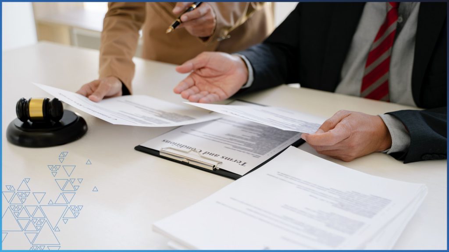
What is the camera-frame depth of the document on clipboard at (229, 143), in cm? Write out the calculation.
Edges: (134, 148), (303, 141)
Actual size across the view: about 37.5 cm
Size in the image = sqrt((303 - 134)^2 + (148 - 141)^2) = 169 px
Focal length: about 420 px
Depth = focal length * actual size / size in the image = 420 * 37.5 / 169 = 93.2 cm
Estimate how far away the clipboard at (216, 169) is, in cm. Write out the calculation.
Edges: (135, 149), (303, 142)
Actual size across the view: about 34.5 cm
Size in the image = sqrt((303 - 135)^2 + (149 - 142)^2) = 168 px
Depth = focal length * actual size / size in the image = 420 * 34.5 / 168 = 86.2 cm
